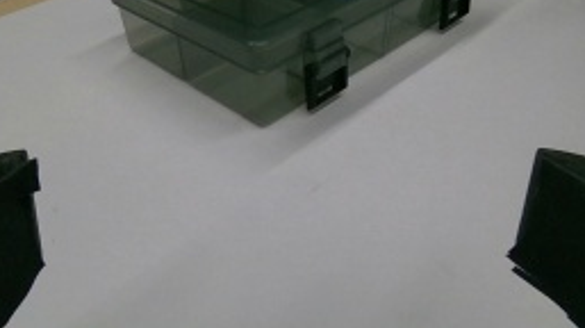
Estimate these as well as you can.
Relative to the camera, the latch near (326, 48) sits at a depth of 0.238 meters.
In real life, the latch near (326, 48) is about 0.041 meters long.
